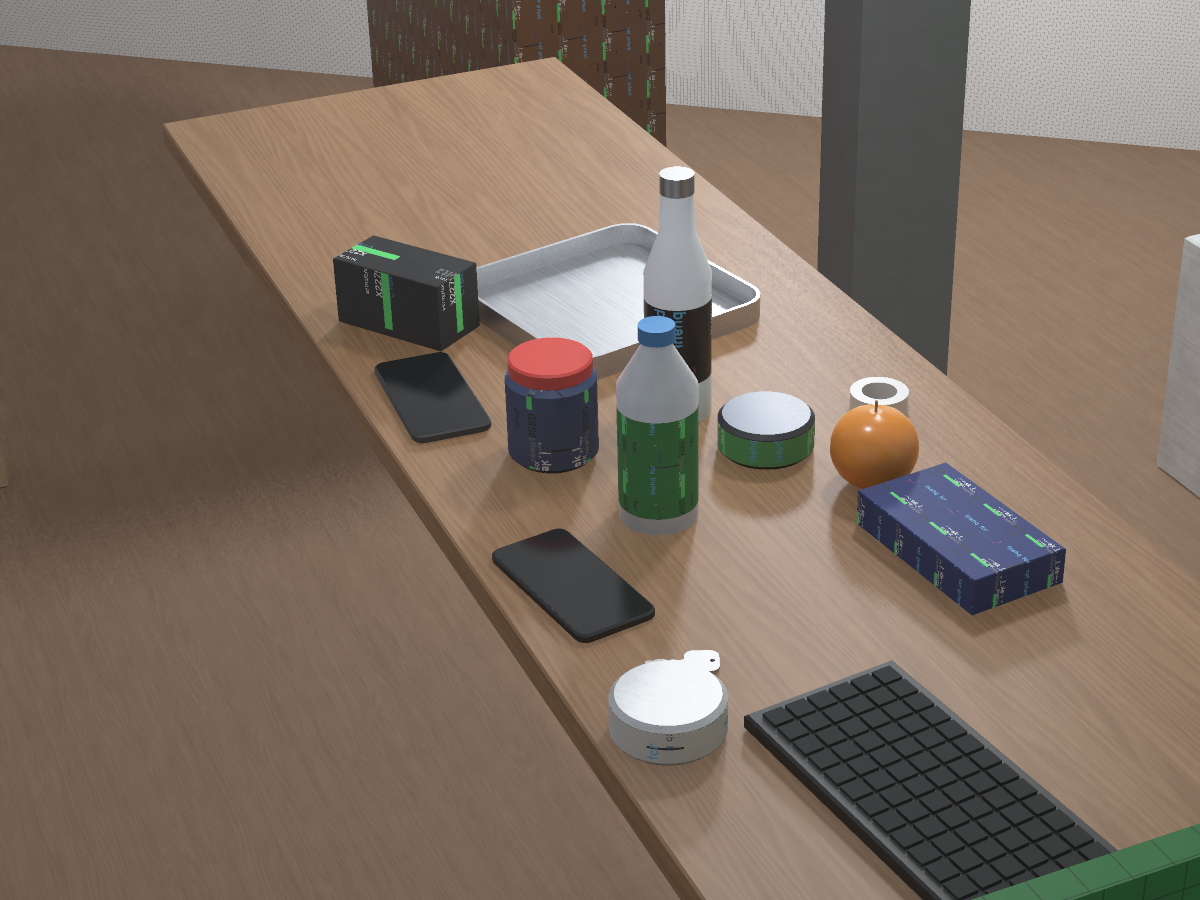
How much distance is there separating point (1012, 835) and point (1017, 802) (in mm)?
38

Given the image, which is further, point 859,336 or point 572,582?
point 859,336

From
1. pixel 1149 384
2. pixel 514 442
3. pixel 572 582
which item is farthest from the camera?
pixel 1149 384

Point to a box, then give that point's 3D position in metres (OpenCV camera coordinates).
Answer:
(960, 538), at (0.284, 0.070, 1.692)

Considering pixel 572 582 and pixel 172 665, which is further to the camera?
pixel 172 665

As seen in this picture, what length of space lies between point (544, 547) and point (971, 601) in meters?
0.34

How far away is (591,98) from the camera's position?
2630 mm

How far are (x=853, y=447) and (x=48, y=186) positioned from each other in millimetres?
3134

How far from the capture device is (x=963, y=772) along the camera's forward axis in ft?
4.81

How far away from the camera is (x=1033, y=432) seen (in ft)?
11.63

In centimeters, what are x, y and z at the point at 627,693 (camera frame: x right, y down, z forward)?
(2.0, 17.3, 152.4)

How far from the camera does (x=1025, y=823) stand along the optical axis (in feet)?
4.66

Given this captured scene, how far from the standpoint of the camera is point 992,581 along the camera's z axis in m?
1.65

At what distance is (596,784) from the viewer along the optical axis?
278.6 cm

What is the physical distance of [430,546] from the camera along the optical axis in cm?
328.9

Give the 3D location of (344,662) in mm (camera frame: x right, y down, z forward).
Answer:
(-361, 300, 3033)

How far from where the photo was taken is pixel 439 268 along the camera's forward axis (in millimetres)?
2059

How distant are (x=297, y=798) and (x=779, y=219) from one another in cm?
193.4
